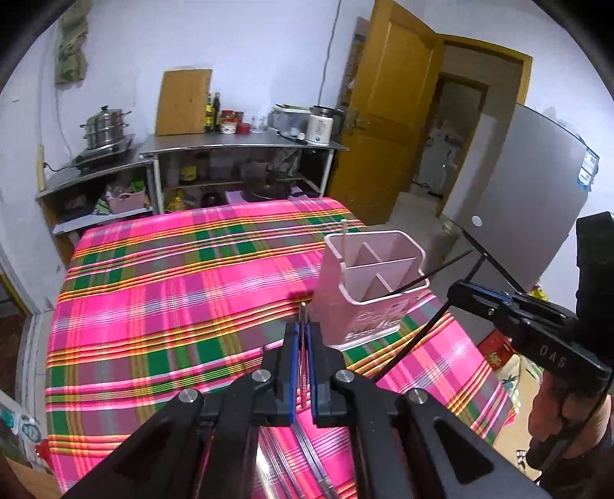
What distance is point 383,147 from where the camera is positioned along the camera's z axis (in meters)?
1.58

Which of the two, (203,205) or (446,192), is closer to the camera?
(203,205)

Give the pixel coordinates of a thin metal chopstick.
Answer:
(303, 319)

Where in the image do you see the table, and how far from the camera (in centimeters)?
[173,292], 35.6 centimeters

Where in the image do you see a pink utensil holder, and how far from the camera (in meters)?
(374,286), 0.329 meters

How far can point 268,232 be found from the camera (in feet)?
1.74

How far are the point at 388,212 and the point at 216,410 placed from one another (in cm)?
235.9

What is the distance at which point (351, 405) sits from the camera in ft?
0.22

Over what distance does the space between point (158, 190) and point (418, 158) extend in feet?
10.92

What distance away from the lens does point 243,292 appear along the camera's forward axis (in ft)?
1.27

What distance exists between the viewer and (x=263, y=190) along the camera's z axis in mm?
1407

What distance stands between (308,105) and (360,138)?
48.0 centimetres

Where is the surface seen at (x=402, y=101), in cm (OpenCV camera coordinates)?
(74.0, -126.0, 133.0)

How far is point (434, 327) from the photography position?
398mm

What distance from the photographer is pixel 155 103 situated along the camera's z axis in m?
0.98

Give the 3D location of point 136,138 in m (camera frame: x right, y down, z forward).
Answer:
(-1.089, -0.841, 1.056)

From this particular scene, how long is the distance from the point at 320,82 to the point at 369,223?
133.7cm

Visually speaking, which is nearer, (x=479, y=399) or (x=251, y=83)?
(x=479, y=399)

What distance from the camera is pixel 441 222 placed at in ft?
8.82

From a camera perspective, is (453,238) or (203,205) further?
(453,238)
